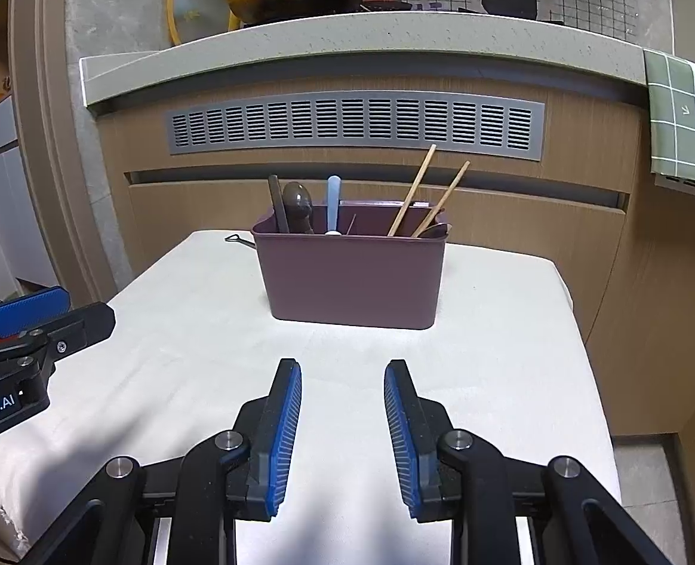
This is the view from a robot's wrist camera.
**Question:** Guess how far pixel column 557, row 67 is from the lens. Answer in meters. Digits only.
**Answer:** 0.358

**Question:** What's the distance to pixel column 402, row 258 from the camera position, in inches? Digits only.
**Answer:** 13.0

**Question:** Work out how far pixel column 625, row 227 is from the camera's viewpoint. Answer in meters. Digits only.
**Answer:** 0.428

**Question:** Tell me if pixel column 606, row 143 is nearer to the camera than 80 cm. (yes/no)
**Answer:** Yes

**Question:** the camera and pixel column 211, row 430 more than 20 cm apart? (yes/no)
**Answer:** Yes

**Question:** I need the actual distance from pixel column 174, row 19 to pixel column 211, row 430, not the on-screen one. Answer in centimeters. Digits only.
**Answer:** 91.1

